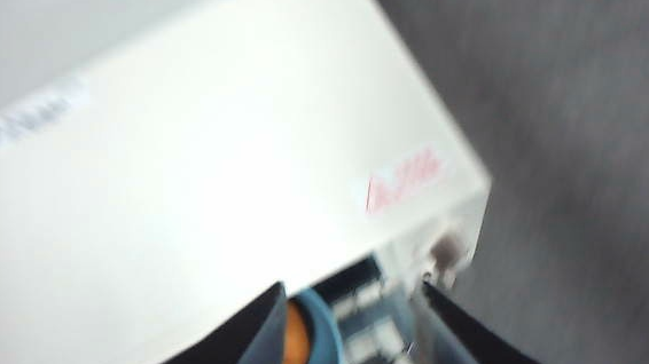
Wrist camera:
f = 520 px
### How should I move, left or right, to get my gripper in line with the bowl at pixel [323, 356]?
Left.

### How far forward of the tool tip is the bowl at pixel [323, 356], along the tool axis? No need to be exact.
Approx. 0.17 metres.

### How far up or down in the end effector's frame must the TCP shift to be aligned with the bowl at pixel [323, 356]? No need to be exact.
Down 0.16 metres.

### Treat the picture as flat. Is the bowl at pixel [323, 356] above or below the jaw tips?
Below.

